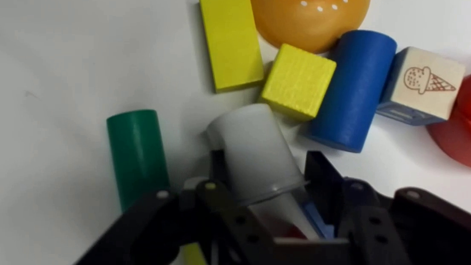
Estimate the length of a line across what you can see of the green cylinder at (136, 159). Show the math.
Real span ≈ 2.8 cm
Opposite edges: (113, 164), (164, 155)
Span in the image = sqrt((164 - 113)^2 + (164 - 155)^2) = 52 px
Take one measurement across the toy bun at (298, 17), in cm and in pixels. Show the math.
Real span ≈ 6.6 cm
Opposite edges: (254, 17), (365, 17)
Span in the image = 365 - 254 = 111 px
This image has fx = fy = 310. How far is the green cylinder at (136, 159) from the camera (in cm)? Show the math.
Distance = focal length * real span / span in the image = 310 * 2.8 / 52 = 16.7 cm
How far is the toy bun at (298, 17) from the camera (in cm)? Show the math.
Distance = focal length * real span / span in the image = 310 * 6.6 / 111 = 18.4 cm
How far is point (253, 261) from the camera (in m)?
0.077
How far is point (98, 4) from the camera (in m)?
0.199
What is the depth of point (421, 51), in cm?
16.6
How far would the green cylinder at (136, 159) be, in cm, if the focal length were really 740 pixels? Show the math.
Distance = focal length * real span / span in the image = 740 * 2.8 / 52 = 39.8 cm
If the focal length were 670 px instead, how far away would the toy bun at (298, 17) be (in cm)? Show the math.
Distance = focal length * real span / span in the image = 670 * 6.6 / 111 = 39.8 cm
